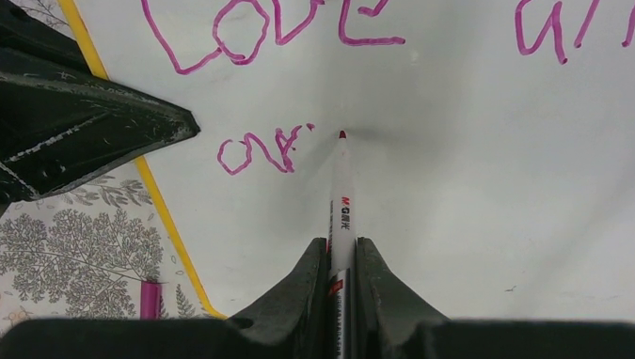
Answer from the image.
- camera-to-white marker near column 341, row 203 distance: 150 millimetres
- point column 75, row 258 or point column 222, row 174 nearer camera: point column 222, row 174
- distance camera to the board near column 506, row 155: 187 millimetres
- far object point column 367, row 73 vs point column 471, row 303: point column 471, row 303
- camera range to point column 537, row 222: 207 millimetres
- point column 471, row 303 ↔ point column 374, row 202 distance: 104 millimetres
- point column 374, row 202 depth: 217 millimetres
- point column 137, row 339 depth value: 34 millimetres
